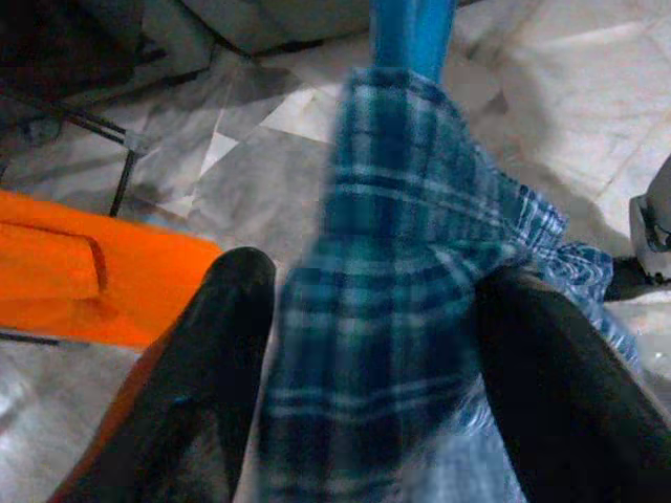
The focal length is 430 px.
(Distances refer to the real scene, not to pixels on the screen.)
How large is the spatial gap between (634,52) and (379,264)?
3.224 feet

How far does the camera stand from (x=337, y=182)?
0.270 feet

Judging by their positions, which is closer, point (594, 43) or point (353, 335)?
point (353, 335)

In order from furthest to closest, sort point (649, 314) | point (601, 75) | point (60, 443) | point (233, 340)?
point (60, 443) → point (601, 75) → point (649, 314) → point (233, 340)

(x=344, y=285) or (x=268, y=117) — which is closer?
(x=344, y=285)

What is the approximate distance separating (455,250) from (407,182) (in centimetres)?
2.1

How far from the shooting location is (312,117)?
40.09 inches

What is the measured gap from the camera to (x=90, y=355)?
105.9 centimetres

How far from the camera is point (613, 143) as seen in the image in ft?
2.495

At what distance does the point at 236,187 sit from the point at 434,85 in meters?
1.004

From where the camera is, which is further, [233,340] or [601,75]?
[601,75]

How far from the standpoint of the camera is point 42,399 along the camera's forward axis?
1080 millimetres

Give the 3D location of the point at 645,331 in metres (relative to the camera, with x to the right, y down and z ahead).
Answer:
(0.465, 0.125, 0.640)

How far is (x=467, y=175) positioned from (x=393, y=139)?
0.026 metres

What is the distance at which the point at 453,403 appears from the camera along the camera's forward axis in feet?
0.277

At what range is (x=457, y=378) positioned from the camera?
0.084 metres

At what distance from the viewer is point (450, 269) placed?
3.45 inches

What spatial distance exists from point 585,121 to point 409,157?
872 mm

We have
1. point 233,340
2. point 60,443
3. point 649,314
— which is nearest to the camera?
point 233,340

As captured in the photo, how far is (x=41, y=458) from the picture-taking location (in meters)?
1.023

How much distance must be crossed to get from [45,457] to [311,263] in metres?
1.273

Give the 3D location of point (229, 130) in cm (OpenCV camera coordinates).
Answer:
(-29.0, -31.4, 111.5)

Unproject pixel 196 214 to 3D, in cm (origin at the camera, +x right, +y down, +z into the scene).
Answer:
(-35.8, -8.9, 106.1)
